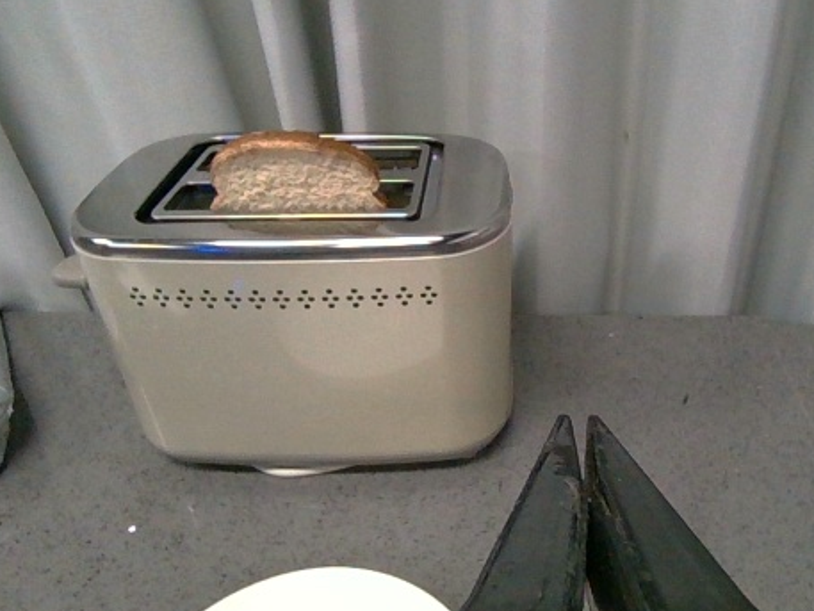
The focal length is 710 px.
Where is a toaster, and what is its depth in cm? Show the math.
Position in the image: (284, 342)
Edges: (95, 304), (510, 304)
Size in pixels = 510 - 95 = 415 px
Actual size ≈ 23.7 cm
Depth = focal length · actual size / size in pixels = 710 · 23.7 / 415 = 40.5 cm
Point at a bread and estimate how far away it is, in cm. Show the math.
Position in the image: (269, 170)
Edges: (211, 172), (376, 172)
Size in pixels = 376 - 211 = 165 px
Actual size ≈ 9.0 cm
Depth = focal length · actual size / size in pixels = 710 · 9.0 / 165 = 38.7 cm
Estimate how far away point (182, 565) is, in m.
0.411
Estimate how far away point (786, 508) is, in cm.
44.5
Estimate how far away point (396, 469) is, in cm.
47.4
